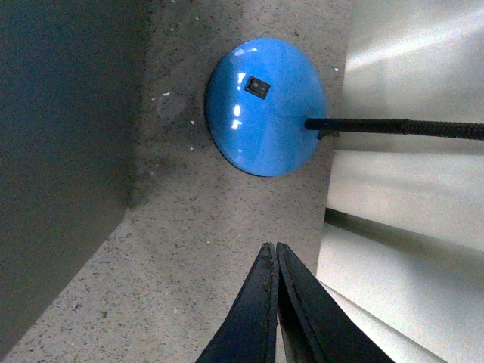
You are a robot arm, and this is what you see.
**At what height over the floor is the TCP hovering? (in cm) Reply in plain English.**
The drop is 19.7 centimeters.

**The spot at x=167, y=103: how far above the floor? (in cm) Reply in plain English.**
Its height is 0.0 centimeters.

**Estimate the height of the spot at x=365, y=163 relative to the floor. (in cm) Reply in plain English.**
Its height is 4.6 centimeters.

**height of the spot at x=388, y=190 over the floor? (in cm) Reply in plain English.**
Its height is 8.5 centimeters.

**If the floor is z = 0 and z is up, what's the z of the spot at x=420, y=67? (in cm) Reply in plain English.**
Its height is 9.8 centimeters.

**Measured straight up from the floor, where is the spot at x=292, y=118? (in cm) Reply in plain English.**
It's 2.9 centimeters up.

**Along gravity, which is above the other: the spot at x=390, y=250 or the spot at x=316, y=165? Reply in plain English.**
It's the spot at x=390, y=250.

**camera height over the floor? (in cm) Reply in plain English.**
The camera is at 27.9 centimeters.

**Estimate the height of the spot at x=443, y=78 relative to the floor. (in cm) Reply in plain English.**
Its height is 11.7 centimeters.

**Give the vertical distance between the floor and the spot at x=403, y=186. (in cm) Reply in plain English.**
Its height is 10.0 centimeters.

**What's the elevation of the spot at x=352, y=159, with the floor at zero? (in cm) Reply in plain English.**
It's 2.4 centimeters up.

